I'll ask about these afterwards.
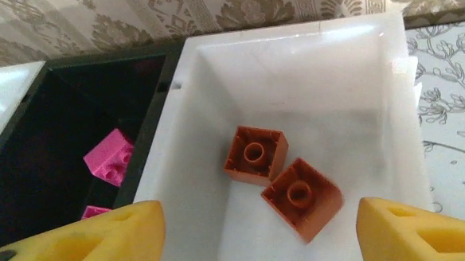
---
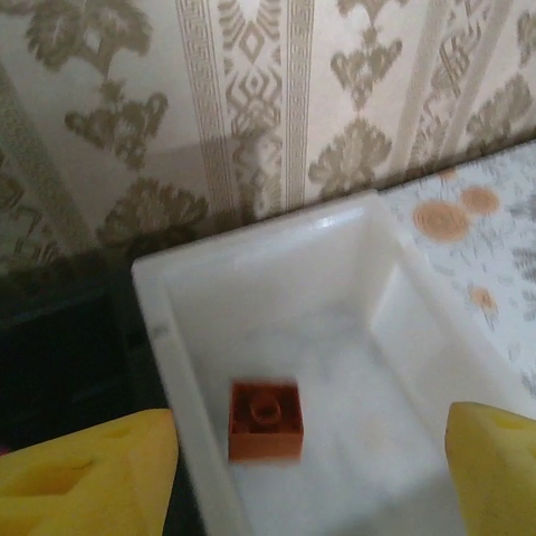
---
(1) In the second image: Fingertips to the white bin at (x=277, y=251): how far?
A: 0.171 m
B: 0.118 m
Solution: B: 0.118 m
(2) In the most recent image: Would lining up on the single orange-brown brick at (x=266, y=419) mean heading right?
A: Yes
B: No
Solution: B: No
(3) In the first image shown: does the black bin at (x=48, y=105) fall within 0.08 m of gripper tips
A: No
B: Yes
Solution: A: No
